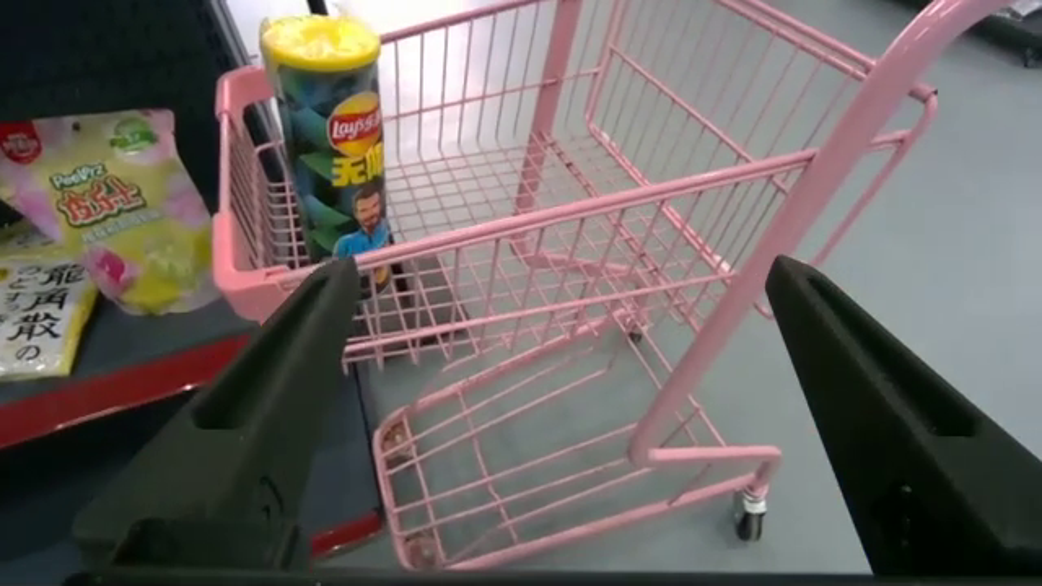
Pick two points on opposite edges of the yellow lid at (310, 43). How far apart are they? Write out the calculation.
Real size ≈ 6.5 cm
Edges: (262, 43), (378, 43)
Size in pixels = 378 − 262 = 116 px
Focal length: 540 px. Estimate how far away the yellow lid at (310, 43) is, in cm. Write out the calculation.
Depth = focal length × real size ÷ size in pixels = 540 × 6.5 ÷ 116 = 30.3 cm
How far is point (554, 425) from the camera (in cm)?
102.6
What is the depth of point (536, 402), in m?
1.05
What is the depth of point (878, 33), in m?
2.26
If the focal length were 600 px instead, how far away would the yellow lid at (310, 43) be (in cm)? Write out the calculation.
Depth = focal length × real size ÷ size in pixels = 600 × 6.5 ÷ 116 = 33.6 cm
